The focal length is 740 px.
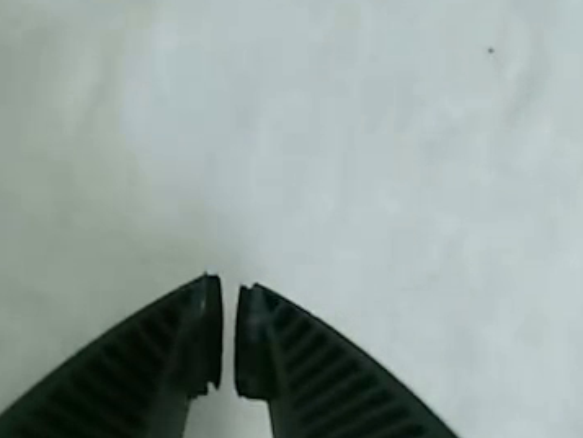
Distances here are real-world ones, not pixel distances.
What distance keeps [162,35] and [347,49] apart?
1.41 inches

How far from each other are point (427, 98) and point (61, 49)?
7.1 centimetres

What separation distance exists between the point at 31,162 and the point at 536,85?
9.7cm

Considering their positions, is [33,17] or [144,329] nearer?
[144,329]

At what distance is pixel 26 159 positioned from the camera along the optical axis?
0.461 feet

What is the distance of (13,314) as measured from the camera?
139mm

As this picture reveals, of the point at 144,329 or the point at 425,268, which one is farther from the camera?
the point at 425,268

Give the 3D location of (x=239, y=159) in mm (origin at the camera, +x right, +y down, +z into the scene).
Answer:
(-10, -11, 141)

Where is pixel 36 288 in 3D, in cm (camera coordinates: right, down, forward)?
(-4.8, 1.3, 13.9)

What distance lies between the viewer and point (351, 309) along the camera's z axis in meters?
0.139

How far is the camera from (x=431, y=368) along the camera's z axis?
5.43 inches

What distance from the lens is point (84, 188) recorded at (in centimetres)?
14.0

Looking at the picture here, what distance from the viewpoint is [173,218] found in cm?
14.0

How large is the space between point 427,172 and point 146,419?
0.071 metres

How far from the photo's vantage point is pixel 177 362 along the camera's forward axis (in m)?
0.112

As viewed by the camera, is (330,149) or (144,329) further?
(330,149)

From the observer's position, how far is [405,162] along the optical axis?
5.55 inches

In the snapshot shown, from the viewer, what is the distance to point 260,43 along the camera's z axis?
143mm

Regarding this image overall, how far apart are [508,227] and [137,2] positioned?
83 millimetres

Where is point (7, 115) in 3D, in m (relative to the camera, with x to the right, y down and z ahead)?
(-0.055, -0.020, 0.141)

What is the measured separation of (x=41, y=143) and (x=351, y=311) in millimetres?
68
